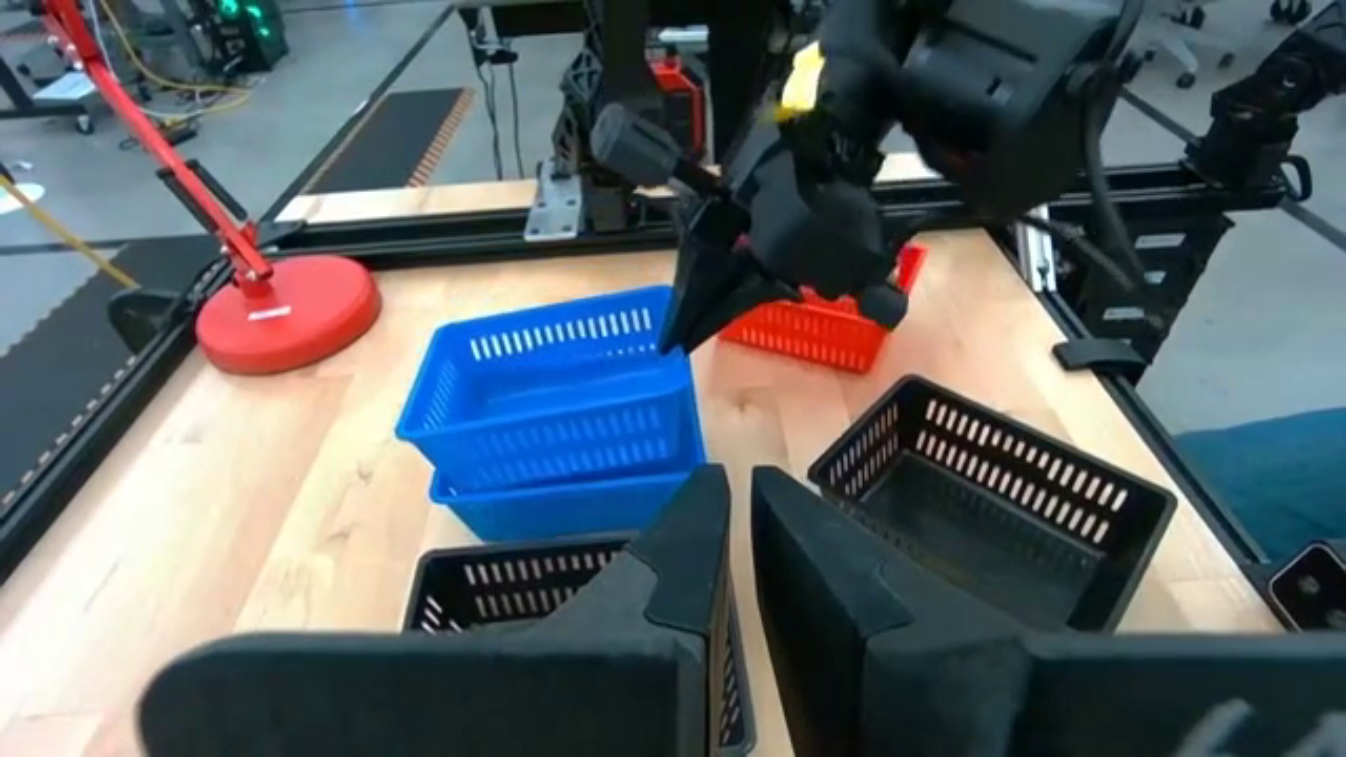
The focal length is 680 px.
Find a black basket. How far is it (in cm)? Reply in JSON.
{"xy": [1021, 518], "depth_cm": 40.1}
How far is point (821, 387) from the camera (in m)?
0.498
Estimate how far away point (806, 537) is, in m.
0.079
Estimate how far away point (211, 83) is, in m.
3.815
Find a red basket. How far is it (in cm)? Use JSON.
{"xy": [814, 329], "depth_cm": 49.2}
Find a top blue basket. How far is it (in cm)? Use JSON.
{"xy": [516, 364], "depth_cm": 44.8}
